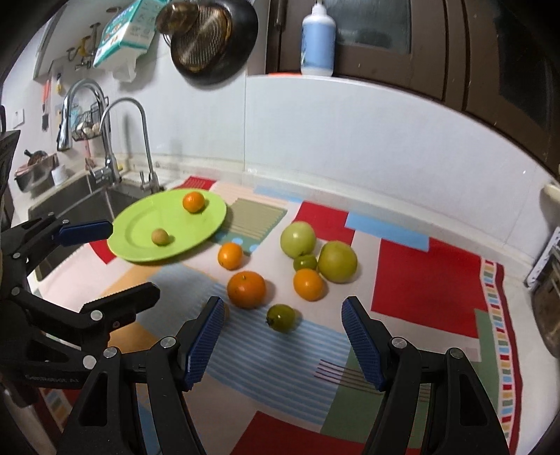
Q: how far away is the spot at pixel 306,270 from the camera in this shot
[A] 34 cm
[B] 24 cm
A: [B]
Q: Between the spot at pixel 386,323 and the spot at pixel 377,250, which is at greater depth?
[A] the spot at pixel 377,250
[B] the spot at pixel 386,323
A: [A]
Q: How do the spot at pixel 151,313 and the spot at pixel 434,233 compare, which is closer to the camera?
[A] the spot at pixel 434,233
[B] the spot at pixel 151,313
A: [B]
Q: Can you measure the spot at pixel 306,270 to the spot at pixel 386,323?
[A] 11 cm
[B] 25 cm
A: [A]
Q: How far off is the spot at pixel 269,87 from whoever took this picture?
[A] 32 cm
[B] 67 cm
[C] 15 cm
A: [A]
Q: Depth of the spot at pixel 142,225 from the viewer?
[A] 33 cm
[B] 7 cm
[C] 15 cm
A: [A]
